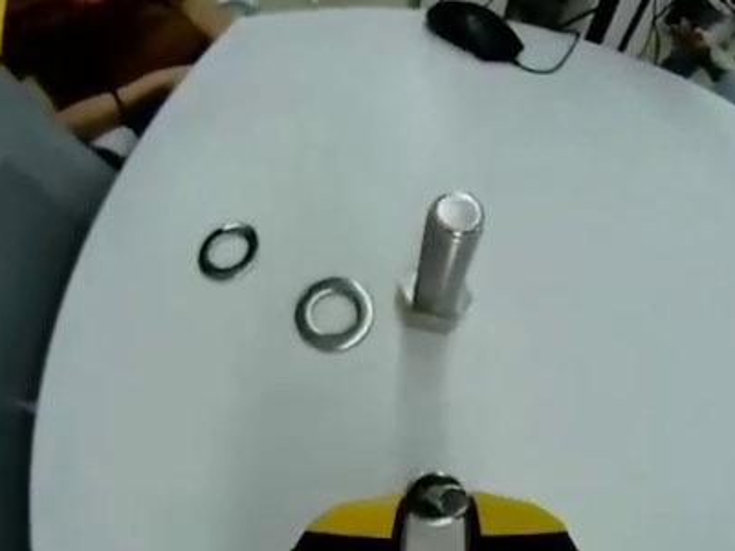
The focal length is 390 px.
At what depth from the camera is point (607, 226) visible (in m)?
0.21

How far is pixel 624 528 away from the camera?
0.12 meters

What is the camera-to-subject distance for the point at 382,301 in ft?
0.60

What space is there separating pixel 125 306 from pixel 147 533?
0.12m

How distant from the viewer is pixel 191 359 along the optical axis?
0.559 feet

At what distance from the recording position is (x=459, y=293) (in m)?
0.16

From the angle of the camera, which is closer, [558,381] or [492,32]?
[558,381]

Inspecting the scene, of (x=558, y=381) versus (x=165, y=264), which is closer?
(x=558, y=381)

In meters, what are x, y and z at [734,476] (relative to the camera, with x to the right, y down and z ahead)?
(0.202, 0.107, 0.120)

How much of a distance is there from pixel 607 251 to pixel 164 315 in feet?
0.81

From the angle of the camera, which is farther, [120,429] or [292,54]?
[292,54]

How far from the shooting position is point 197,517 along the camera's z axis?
5.22 inches

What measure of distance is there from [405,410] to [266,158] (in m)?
0.18

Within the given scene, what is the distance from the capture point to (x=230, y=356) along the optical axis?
17.1 cm

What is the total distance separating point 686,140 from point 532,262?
10.55 inches

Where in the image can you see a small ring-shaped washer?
[438,500]

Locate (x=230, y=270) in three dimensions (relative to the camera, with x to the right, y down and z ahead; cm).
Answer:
(-7.1, -0.4, 19.3)

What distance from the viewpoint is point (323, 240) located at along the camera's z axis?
0.20 metres

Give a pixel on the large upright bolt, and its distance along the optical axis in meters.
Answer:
(444,262), 0.137 meters
